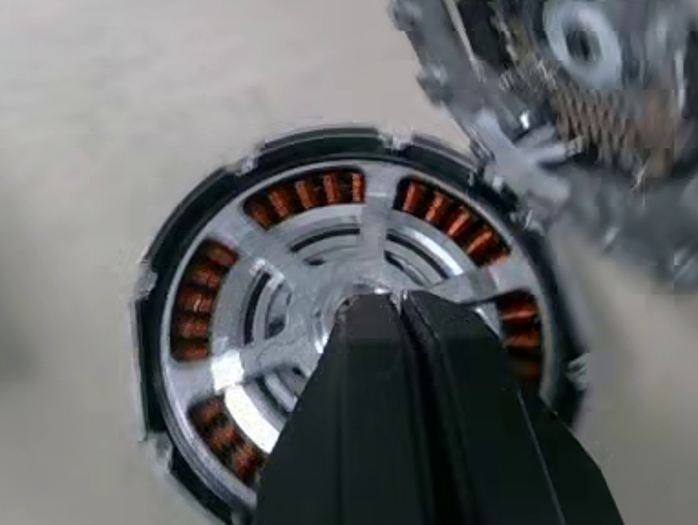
### Estimate the extra distance from the camera to pixel <19, 335> compared with pixel <507, 85>. Measure in cm. Tell me briefly.
by 3 cm

### Let me know the depth of pixel <386, 439>. Measure in cm. Tell me briefly.
The camera is 7 cm from pixel <386, 439>.

### Pixel <136, 355>: more than 30 cm from the lens or not? Write 1 for yes and 0 for no.
0

